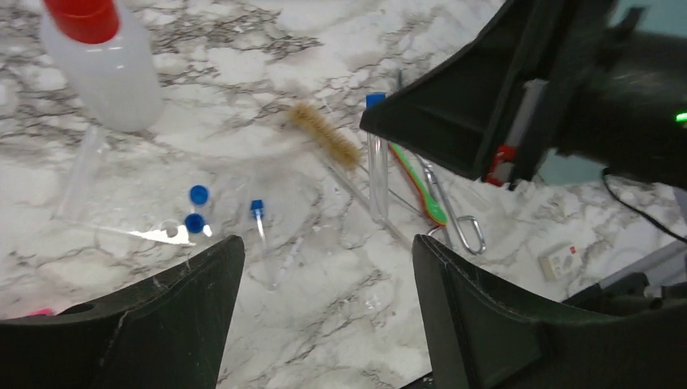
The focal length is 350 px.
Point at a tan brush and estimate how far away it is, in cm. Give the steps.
Location: (339, 147)
Endpoints: (294, 105), (358, 164)
Size in pixels = √((358 - 294)² + (164 - 105)²) = 87 px
Real size ≈ 9.1 cm
Depth = focal length × real size / size in pixels = 350 × 9.1 / 87 = 36.6 cm
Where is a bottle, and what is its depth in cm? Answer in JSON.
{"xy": [94, 36], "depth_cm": 20.2}
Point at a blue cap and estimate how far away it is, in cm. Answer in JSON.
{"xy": [194, 222], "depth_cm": 23.0}
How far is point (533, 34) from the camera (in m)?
0.14
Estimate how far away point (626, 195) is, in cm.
53.9
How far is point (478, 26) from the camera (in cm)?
49.5
